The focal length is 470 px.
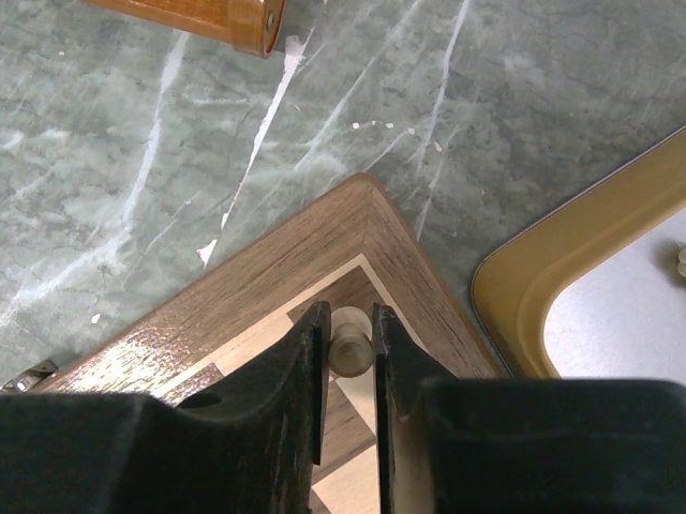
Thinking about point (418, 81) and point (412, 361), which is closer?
point (412, 361)

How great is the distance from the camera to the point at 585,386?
1.29 inches

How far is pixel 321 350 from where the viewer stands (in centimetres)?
11.8

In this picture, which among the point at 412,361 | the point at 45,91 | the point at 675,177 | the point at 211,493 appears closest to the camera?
the point at 211,493

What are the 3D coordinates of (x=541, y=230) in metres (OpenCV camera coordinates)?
(0.078, -0.010, 0.177)

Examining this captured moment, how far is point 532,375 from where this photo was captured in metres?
0.147

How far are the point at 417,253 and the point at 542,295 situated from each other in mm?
45

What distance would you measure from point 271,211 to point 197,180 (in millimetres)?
30

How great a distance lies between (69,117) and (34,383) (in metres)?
0.098

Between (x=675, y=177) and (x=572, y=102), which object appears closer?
(x=675, y=177)

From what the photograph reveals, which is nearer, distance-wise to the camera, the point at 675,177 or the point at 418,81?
the point at 675,177

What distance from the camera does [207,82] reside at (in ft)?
0.577

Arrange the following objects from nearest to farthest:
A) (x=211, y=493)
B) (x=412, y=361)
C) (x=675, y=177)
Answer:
(x=211, y=493)
(x=412, y=361)
(x=675, y=177)

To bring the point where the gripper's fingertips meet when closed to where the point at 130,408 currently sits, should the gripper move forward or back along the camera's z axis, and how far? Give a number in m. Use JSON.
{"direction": "back", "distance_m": 0.113}

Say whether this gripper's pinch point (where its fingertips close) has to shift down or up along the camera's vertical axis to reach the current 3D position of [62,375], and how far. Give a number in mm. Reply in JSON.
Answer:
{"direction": "down", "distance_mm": 23}

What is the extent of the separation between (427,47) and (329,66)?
0.127ft

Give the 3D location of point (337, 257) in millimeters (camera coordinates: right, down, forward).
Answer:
(-2, 0, 163)

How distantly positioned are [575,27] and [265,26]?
123mm

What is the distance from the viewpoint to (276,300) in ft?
0.538

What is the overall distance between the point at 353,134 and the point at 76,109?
10.2 cm

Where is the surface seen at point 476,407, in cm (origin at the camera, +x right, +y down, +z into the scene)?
(0.9, 1.1, 3.2)

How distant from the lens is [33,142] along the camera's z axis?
176 millimetres

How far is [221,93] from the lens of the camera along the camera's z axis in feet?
0.579

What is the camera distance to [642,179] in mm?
161

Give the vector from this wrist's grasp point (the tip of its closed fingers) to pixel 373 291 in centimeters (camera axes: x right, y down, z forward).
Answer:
(0.7, -0.6, 1.5)

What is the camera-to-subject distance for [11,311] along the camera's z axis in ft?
0.606

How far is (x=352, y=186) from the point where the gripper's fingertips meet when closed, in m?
0.043
